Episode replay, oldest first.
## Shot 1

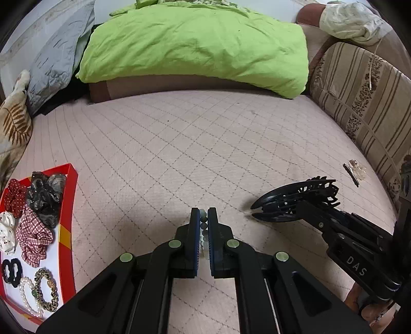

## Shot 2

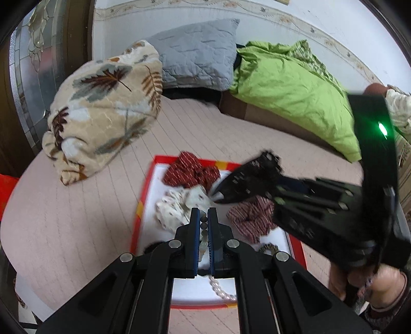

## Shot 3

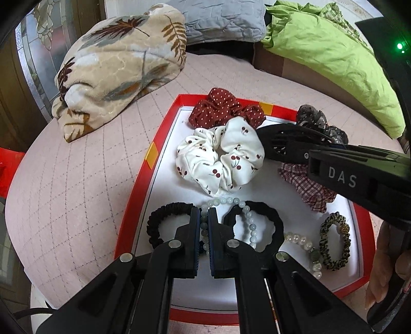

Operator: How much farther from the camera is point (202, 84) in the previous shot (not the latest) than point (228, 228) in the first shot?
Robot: 402 mm
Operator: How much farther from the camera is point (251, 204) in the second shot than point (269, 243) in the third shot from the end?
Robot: 75 mm
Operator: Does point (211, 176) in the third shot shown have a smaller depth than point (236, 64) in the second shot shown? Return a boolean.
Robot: true
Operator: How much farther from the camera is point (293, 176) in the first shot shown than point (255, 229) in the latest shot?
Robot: 111 mm
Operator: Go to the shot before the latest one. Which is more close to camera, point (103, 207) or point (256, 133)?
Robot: point (103, 207)
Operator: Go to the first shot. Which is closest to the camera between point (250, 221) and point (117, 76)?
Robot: point (250, 221)
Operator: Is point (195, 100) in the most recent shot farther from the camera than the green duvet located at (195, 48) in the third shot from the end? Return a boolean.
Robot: false
